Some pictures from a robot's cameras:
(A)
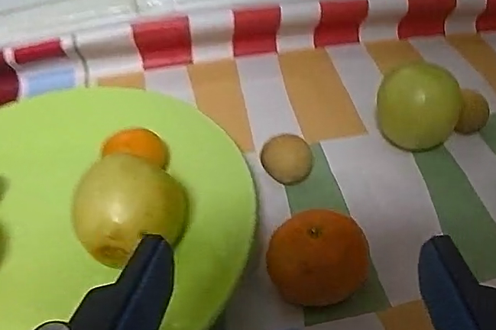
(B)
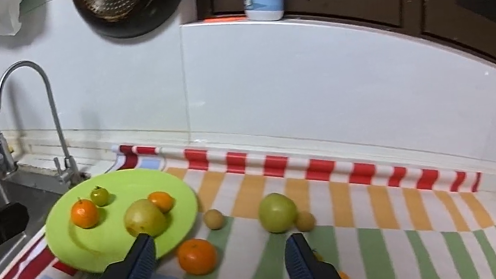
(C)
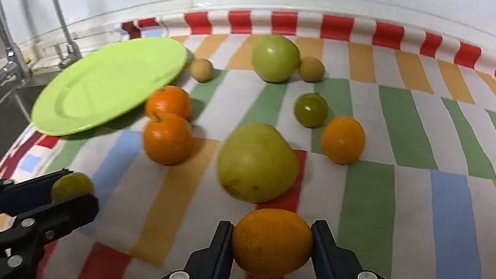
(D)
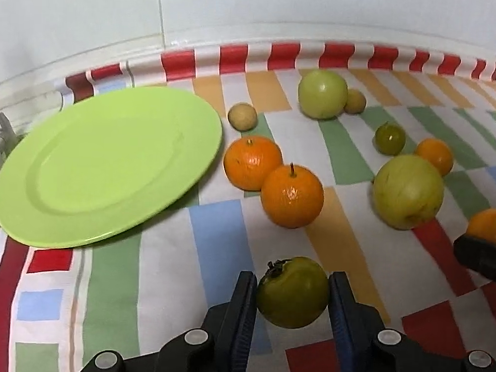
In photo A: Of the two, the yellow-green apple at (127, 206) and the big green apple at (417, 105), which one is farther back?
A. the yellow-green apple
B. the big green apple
B. the big green apple
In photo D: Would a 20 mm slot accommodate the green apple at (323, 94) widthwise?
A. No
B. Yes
A. No
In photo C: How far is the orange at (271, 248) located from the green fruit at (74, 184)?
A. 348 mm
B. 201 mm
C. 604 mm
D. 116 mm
D. 116 mm
